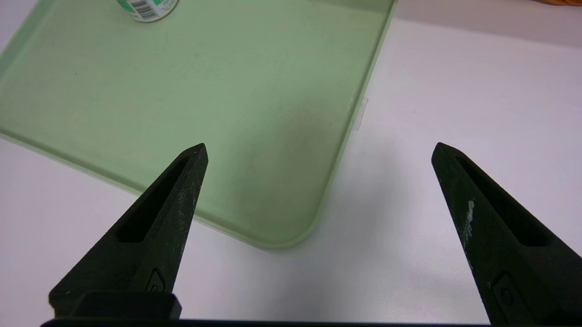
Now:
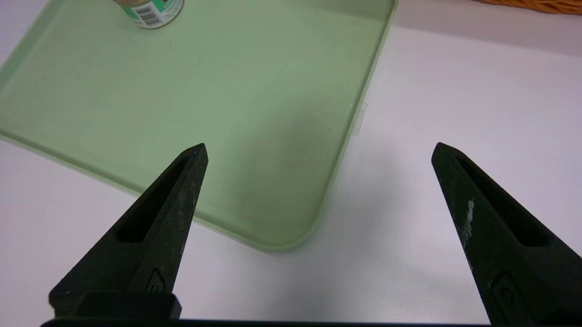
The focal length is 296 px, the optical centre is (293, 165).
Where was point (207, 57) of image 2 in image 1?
[205, 52]
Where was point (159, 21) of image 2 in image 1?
[155, 14]
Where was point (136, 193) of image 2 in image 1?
[135, 191]
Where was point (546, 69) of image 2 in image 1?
[552, 63]
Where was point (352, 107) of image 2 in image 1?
[352, 103]
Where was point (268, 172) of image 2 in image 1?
[268, 169]
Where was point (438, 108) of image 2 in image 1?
[440, 104]
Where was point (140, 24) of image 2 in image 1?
[136, 18]
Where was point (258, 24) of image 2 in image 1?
[257, 18]
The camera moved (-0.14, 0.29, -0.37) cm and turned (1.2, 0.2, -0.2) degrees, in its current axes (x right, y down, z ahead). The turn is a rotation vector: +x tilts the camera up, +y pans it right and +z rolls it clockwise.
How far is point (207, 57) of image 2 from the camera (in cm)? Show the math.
Match in image 1: (205, 52)
Lens distortion: small
With the camera's turn undone = (205, 52) rotated by (-1.2, -0.2, 0.2) degrees = (205, 59)
Disparity in x = 205 - 207 = -2 px, too small to triangulate
Estimated depth: about 29.1 cm
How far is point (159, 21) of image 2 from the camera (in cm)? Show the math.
Match in image 1: (155, 14)
Lens distortion: small
With the camera's turn undone = (155, 14) rotated by (-1.2, -0.2, 0.2) degrees = (156, 21)
Disparity in x = 156 - 159 = -3 px, too small to triangulate
Estimated depth: about 30.5 cm
